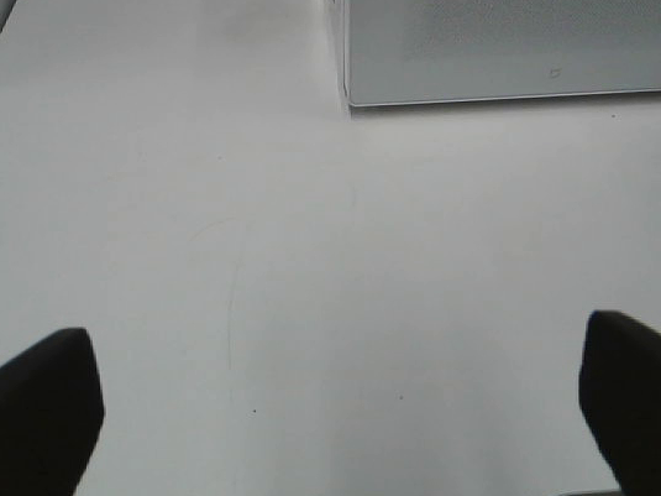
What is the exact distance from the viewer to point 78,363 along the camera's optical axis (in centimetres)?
11.4

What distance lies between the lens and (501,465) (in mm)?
358

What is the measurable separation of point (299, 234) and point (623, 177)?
266 mm

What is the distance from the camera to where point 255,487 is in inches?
13.92

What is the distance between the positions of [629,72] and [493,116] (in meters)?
0.118

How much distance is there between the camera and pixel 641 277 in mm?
433

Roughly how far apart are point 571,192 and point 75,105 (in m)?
0.438

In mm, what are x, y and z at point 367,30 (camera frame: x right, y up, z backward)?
(29, 168, -467)

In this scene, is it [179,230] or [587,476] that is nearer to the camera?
[587,476]

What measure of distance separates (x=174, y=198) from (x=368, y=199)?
154 mm

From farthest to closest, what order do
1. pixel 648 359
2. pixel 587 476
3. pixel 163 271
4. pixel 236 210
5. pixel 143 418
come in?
1. pixel 236 210
2. pixel 163 271
3. pixel 143 418
4. pixel 587 476
5. pixel 648 359

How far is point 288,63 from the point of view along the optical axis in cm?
59.1

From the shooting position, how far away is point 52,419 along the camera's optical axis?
0.345 ft

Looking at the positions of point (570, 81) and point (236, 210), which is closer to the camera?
point (236, 210)

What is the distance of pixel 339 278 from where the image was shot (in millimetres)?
437

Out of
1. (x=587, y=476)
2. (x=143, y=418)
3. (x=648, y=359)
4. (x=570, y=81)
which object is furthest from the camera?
(x=570, y=81)

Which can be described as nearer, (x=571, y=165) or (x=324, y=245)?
(x=324, y=245)

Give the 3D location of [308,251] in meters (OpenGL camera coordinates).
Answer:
(-0.016, -0.003, -0.453)

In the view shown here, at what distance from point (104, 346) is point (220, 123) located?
0.737ft

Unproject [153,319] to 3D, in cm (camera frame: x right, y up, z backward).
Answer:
(-12.0, -4.9, -42.1)

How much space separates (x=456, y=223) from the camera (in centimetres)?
46.6

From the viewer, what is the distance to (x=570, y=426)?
0.371 meters

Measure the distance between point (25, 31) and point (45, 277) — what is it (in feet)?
1.066
